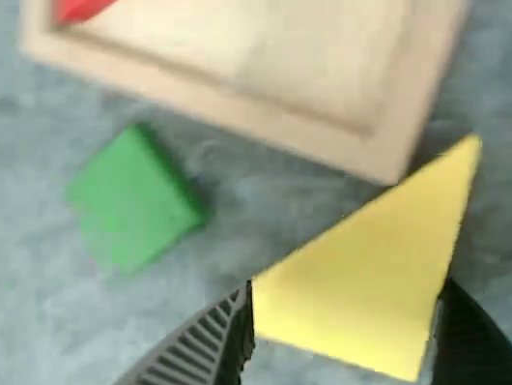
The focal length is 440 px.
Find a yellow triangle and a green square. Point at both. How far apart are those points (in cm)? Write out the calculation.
Yellow triangle: pixel (374, 271), depth ≈ 13.2 cm
Green square: pixel (133, 198), depth ≈ 15.8 cm
Offset across the image ≈ 8.5 cm
Depth offset = 15.8 - 13.2 = 2.6 cm
Straight-line distance = √(offset across the image² + depth offset²) = √(8.5² + 2.6²) = 8.9 cm
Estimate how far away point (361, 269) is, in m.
0.133
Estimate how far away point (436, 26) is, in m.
0.112
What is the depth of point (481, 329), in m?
0.103
